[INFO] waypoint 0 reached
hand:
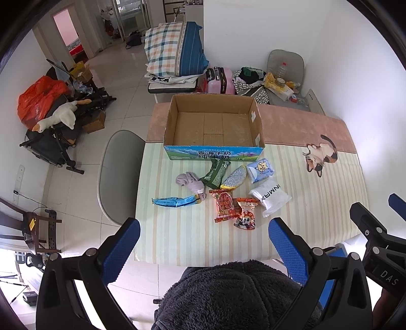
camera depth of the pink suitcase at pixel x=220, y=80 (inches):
42.3
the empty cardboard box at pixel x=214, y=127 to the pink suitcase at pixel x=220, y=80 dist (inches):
27.9
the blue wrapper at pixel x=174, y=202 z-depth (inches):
20.0
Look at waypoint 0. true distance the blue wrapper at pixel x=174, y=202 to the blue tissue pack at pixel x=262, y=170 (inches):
12.9
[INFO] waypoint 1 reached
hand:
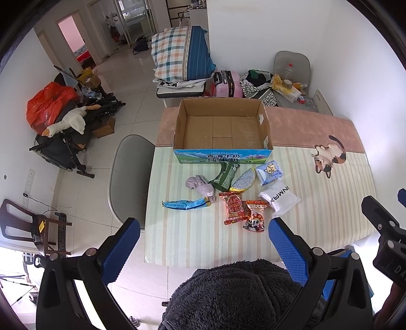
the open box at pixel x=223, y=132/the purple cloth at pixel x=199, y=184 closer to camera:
purple cloth
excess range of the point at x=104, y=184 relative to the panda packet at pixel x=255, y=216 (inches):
35.3
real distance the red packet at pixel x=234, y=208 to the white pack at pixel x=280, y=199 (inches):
6.2
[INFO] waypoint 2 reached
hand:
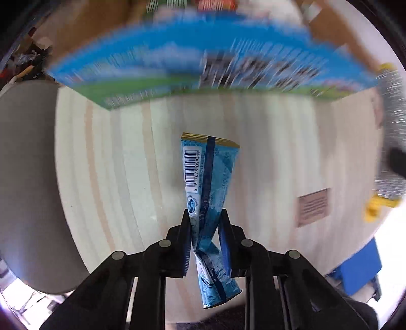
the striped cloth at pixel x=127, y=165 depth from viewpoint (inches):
6.8
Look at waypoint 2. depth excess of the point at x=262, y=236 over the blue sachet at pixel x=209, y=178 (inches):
3.9
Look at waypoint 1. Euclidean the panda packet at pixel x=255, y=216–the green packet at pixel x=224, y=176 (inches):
6.5
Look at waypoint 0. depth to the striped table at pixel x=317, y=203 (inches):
20.2
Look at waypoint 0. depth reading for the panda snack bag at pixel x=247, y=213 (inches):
18.9
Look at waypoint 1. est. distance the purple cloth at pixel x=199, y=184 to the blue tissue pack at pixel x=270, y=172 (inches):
10.1
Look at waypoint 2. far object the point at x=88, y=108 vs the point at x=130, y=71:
point at x=88, y=108
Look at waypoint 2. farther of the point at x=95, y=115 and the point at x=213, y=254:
point at x=95, y=115
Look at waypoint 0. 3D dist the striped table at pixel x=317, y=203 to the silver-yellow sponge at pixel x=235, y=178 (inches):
15.0
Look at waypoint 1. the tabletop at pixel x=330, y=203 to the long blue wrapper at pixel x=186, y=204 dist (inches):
23.0
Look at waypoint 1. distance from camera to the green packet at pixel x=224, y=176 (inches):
20.4
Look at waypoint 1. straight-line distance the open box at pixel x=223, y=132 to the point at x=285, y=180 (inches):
12.4
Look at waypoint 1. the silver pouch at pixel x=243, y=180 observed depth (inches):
20.5
